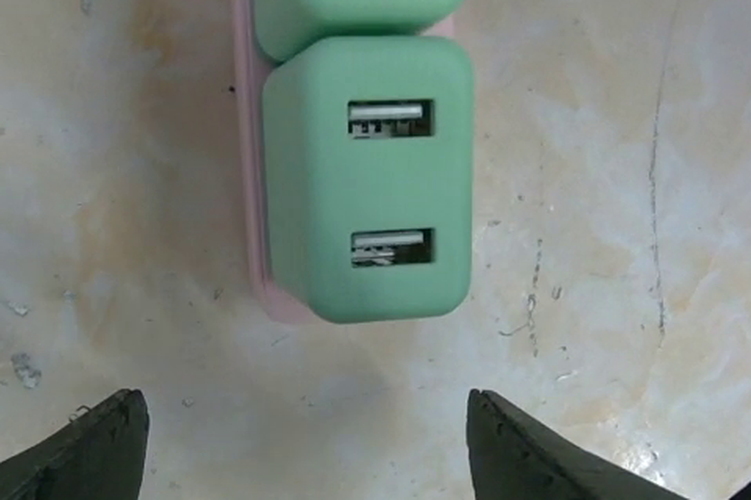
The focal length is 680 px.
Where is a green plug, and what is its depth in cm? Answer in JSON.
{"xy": [370, 101], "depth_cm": 9.3}
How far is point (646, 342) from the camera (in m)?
0.19
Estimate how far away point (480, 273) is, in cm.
17.9
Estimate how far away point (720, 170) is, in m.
0.19
